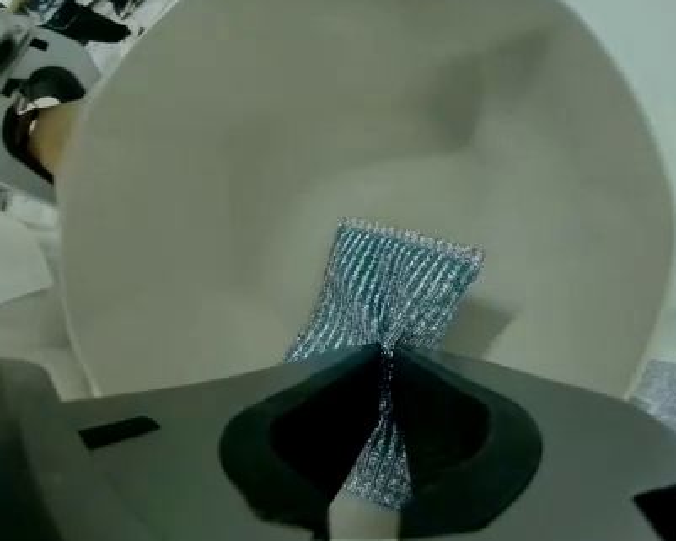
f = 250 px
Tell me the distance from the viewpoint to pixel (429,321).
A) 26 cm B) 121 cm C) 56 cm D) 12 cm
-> D
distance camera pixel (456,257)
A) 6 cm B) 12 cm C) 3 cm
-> B
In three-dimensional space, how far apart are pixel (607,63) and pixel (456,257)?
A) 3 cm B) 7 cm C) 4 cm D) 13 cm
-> D
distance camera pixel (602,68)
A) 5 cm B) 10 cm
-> A
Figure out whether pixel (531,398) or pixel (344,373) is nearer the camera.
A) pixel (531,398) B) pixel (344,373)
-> A
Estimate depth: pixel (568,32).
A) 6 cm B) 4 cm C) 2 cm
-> A
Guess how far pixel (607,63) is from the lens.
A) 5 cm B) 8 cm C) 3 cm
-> A
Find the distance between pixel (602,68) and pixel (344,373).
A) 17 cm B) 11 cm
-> A
